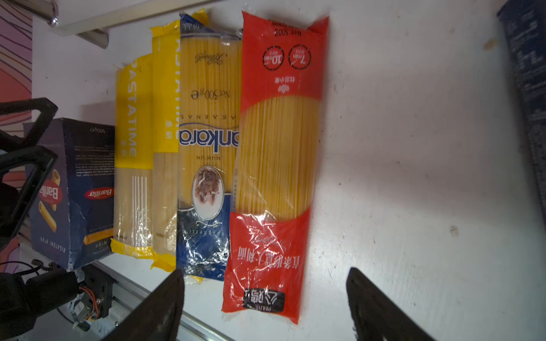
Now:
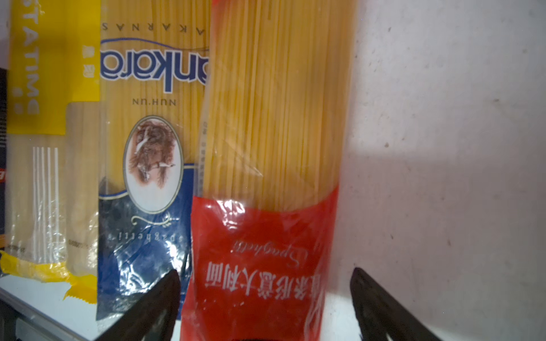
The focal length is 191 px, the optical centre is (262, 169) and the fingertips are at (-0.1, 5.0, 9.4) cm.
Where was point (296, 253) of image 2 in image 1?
[285, 243]
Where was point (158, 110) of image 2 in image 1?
[210, 162]
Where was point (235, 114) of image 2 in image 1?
[253, 167]
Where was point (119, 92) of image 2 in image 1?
[189, 151]
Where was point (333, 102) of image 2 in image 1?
[305, 163]
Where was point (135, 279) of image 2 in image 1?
[198, 256]
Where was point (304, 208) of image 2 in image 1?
[290, 219]
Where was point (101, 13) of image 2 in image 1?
[180, 109]
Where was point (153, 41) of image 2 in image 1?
[208, 124]
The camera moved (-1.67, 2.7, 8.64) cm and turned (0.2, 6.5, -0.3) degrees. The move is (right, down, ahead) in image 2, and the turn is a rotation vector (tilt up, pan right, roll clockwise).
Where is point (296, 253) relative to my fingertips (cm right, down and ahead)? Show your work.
In image 1: (285, 243)
Lens distortion: small
Without the rotation = (285, 243) rotated by (-0.2, -6.5, 0.3) degrees = (263, 243)
Parallax in x = 263 - 296 = -33 px
Pixels from centre = 263 - 262 = 1 px
Depth = (focal length * move right - pixels from centre * move ahead) / parallax = (191 * (-1.67) - 1 * 8.64) / (-33) = (-318.97 - 8.64) / (-33) = -327.61 / (-33) = 9.9 cm
Right of the camera ~ 1.8 cm
Down from the camera ~ 4.1 cm
From the fingertips = (right, down, depth) - fingertips = (1.8, 4.1, 9.9) - (-0.1, 5.0, 9.4) = (1.9, -0.9, 0.5) cm
Between the fingers? maybe
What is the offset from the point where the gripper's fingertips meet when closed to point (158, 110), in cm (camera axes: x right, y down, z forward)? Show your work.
In image 1: (210, 162)
Lens distortion: small
Without the rotation = (210, 162) rotated by (-0.2, -6.5, 0.3) degrees = (186, 162)
Parallax in y = 162 - 110 = 52 px
Pixels from centre = 162 - 169 = -7 px
Depth = (focal length * move down - pixels from centre * move ahead) / parallax = (191 * 2.7 - (-7) * 8.64) / 52 = (515.7 - (-60.48)) / 52 = 576.18 / 52 = 11.1 cm
Right of the camera ~ -6.0 cm
Down from the camera ~ -3.2 cm
From the fingertips = (right, down, depth) - fingertips = (-6.0, -3.2, 11.1) - (-0.1, 5.0, 9.4) = (-5.9, -8.2, 1.7) cm
Between the fingers? no
